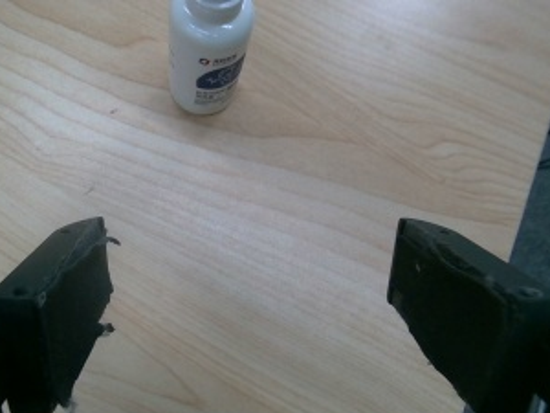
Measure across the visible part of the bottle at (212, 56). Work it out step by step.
True span ~ 2.8 cm
Edges: (171, 56), (244, 56)
Span in the image = 244 - 171 = 73 px
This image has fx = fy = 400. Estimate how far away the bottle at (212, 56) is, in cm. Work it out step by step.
Depth = focal length * true span / span in the image = 400 * 2.8 / 73 = 15.3 cm
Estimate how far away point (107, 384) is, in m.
0.15
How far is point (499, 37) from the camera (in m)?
0.21
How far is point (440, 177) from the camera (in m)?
0.19
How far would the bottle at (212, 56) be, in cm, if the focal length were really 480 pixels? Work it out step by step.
Depth = focal length * true span / span in the image = 480 * 2.8 / 73 = 18.4 cm
